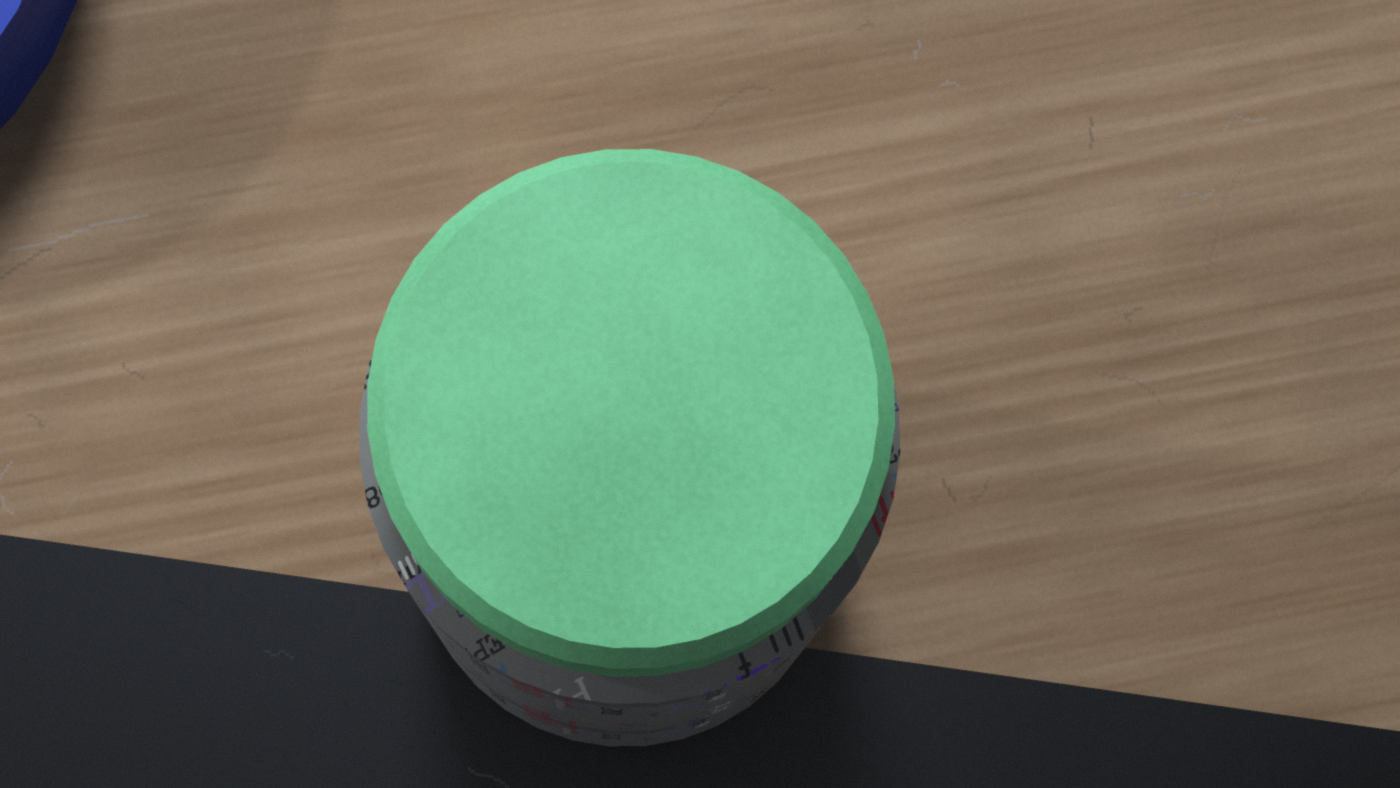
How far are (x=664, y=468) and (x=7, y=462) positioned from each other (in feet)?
0.50

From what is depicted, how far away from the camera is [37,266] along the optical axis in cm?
40.9

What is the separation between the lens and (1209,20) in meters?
0.42

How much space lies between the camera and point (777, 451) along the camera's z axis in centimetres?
28.9

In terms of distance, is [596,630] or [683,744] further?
[683,744]

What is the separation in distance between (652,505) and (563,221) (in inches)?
1.28

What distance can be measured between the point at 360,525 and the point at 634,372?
0.406 ft

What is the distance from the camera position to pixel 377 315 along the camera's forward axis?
0.41m

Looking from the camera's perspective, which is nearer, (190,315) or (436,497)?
(436,497)

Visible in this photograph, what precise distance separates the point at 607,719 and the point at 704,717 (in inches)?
1.05

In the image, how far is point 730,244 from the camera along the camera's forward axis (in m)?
0.29

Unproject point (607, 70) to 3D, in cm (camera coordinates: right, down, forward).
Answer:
(-1.4, -5.0, 41.8)

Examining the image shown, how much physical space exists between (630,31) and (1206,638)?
0.418 feet

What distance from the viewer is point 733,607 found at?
0.938ft

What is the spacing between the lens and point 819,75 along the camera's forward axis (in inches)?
16.49

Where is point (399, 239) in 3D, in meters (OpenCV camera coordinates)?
(-0.046, -0.023, 0.412)

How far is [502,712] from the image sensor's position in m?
0.40

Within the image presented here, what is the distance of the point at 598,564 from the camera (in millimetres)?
286

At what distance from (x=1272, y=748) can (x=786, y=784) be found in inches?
2.85

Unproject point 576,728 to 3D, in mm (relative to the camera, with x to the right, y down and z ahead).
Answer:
(-16, 45, 362)

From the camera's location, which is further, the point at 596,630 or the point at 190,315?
the point at 190,315
